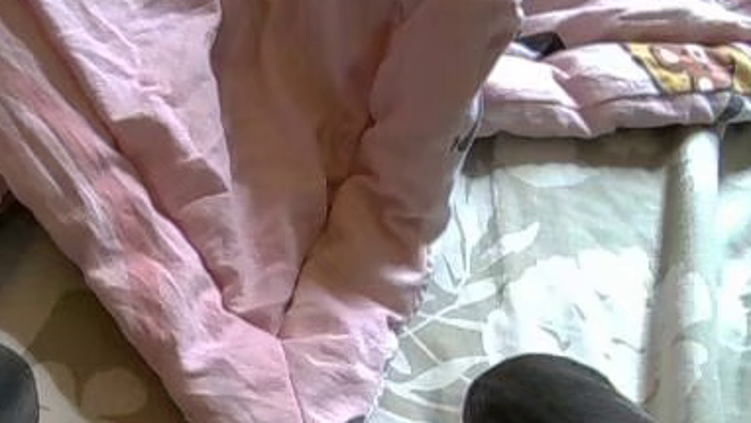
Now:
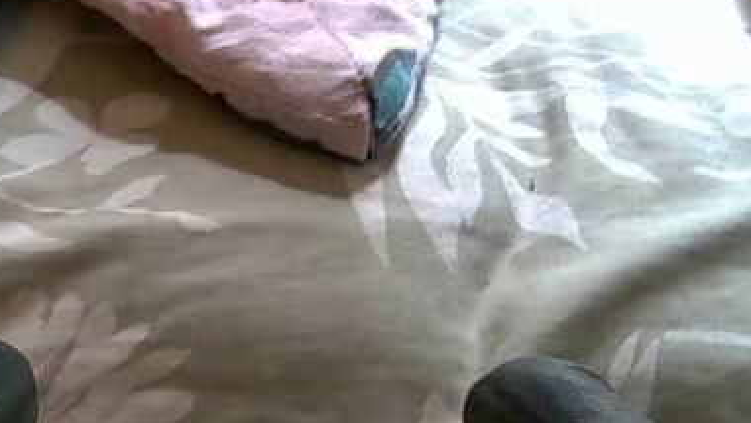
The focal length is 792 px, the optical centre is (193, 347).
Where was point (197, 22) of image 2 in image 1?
[186, 363]
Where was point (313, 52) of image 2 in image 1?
[278, 421]
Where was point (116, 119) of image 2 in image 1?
[96, 399]
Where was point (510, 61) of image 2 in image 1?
[444, 395]
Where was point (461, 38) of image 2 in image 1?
[412, 352]
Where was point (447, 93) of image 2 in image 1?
out of view
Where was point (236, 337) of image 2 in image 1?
out of view
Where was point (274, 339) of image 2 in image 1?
out of view
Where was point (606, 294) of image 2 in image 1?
out of view
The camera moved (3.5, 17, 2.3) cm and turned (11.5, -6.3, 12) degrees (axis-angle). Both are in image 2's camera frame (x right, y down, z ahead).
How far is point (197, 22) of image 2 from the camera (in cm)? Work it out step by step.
In image 1: (186, 363)
Lens distortion: small
With the camera's turn undone = (186, 363) rotated by (-11.5, 6.3, -12) degrees = (295, 516)
Shift in y = 516 - 22 = 494 px
Pixels from centre = 516 - 347 = 169 px
Depth = (focal length * move down - pixels from centre * move ahead) / shift = (792 * 17 - 169 * 2.3) / 494 = (13464 - 388.7) / 494 = 13075.3 / 494 = 26.5 cm
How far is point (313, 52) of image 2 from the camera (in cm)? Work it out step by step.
In image 1: (278, 421)
Lens distortion: small
With the camera's turn undone = (278, 421) rotated by (-11.5, 6.3, -12) degrees = (404, 558)
Shift in y = 558 - 52 = 506 px
Pixels from centre = 558 - 347 = 211 px
Depth = (focal length * move down - pixels from centre * move ahead) / shift = (792 * 17 - 211 * 2.3) / 506 = (13464 - 485.3) / 506 = 12978.7 / 506 = 25.6 cm
